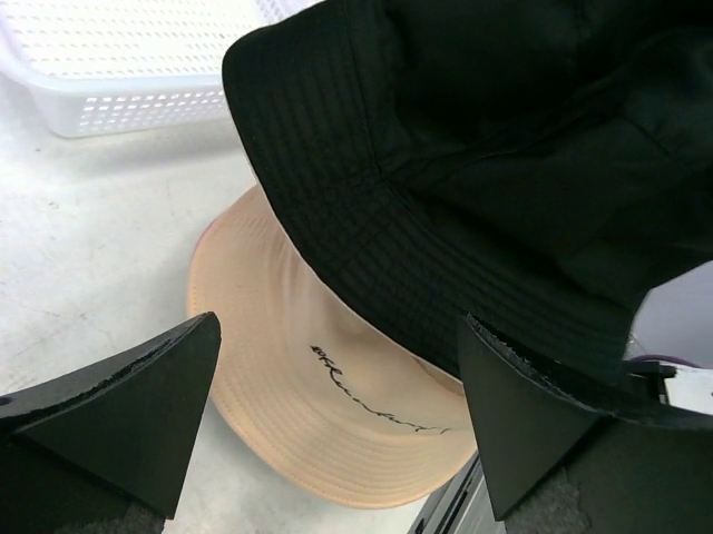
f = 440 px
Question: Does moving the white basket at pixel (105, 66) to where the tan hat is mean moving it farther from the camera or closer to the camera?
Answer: closer

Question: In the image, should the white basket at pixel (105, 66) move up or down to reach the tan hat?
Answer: down

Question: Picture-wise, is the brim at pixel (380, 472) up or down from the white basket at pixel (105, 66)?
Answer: down

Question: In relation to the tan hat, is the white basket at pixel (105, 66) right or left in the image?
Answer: left

